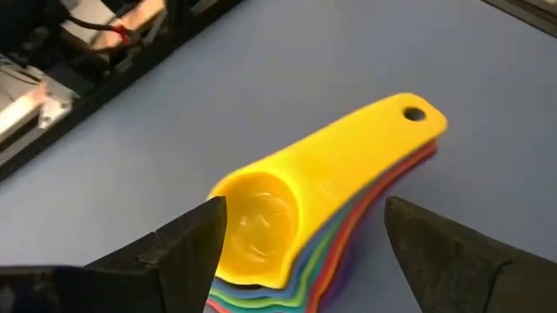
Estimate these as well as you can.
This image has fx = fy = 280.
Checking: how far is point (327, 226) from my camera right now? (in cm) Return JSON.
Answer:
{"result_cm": 11.8}
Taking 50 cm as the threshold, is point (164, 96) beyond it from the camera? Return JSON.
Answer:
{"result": false}
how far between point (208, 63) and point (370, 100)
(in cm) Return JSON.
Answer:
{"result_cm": 19.0}
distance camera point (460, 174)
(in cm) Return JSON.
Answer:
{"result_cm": 16.8}
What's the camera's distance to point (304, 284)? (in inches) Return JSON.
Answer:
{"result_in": 4.5}
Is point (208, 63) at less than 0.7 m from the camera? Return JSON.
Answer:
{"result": true}
